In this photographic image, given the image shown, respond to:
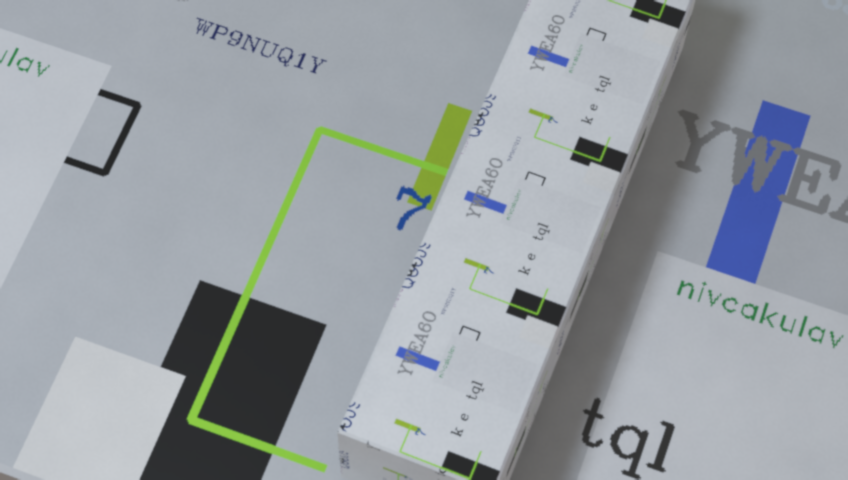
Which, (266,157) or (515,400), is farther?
(266,157)

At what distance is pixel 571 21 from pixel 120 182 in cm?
14.5

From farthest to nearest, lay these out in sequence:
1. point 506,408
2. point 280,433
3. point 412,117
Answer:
1. point 412,117
2. point 280,433
3. point 506,408

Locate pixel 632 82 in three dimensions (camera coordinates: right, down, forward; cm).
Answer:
(6.0, -4.6, 57.6)

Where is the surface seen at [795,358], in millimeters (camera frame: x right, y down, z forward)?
(109, 35, 586)

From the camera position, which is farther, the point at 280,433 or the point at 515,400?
the point at 280,433

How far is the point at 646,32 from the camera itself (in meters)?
0.583

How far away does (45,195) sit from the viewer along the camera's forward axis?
604mm

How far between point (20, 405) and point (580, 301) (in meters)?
0.166

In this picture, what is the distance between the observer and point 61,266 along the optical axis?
0.595m

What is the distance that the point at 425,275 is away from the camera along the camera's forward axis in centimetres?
55.0

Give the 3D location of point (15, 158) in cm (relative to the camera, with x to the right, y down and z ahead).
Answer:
(-12.5, -2.5, 60.9)

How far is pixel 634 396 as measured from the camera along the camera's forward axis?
58.0cm

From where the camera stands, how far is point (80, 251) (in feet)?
1.959

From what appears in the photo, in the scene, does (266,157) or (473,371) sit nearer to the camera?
(473,371)

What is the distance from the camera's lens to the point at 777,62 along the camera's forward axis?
627 millimetres

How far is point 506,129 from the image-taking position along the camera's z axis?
569 mm

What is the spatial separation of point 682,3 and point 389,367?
0.143 meters

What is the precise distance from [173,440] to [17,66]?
5.28 inches

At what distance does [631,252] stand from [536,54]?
6.8 centimetres

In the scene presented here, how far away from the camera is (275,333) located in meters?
0.587

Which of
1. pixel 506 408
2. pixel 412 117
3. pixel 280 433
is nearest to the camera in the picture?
pixel 506 408

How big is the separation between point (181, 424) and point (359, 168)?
0.097 meters
